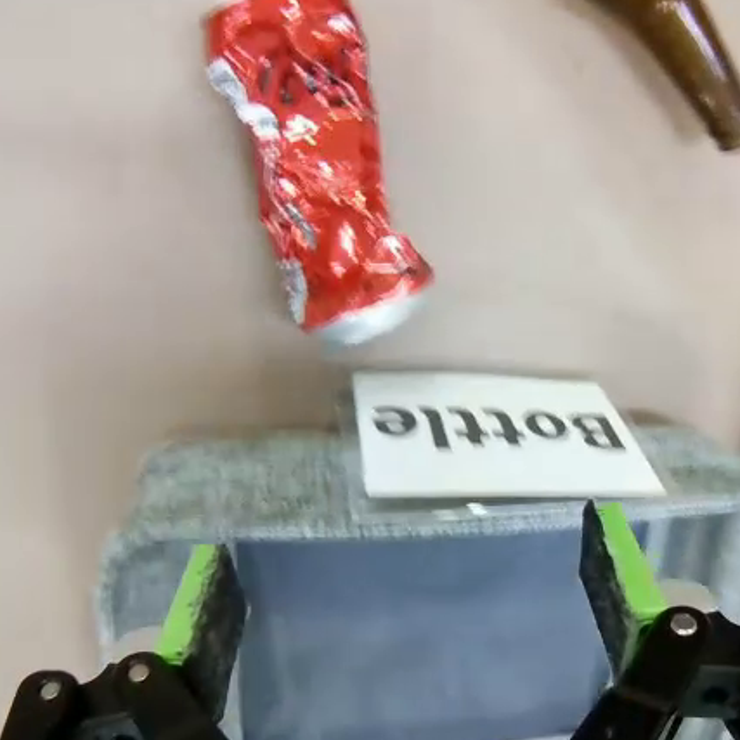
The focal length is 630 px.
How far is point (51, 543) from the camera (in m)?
0.254
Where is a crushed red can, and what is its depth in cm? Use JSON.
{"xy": [285, 42], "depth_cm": 18.2}
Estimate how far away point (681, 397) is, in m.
0.290
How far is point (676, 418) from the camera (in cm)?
29.3
